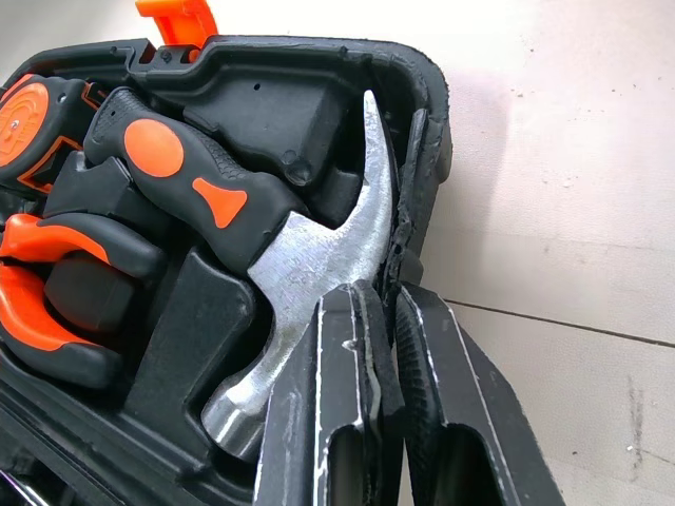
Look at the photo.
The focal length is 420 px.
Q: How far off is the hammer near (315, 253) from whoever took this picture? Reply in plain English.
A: The estimated depth of the hammer near (315, 253) from the camera is 10.3cm.
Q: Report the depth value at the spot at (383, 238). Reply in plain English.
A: From the look of it, the spot at (383, 238) is 9.8cm from the camera.
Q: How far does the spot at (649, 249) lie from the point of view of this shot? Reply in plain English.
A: The depth of the spot at (649, 249) is 10.2cm.
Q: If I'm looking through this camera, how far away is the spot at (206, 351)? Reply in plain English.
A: In this image, the depth of the spot at (206, 351) is roughly 11.6cm.
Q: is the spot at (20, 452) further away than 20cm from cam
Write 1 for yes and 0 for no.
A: 0
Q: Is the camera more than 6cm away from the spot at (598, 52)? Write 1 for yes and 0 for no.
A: 1
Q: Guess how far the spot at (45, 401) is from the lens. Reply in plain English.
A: The image puts the spot at (45, 401) at a depth of 12.1cm.
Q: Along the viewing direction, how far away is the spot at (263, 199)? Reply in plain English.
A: The distance between the lens and the spot at (263, 199) is 11.6cm.
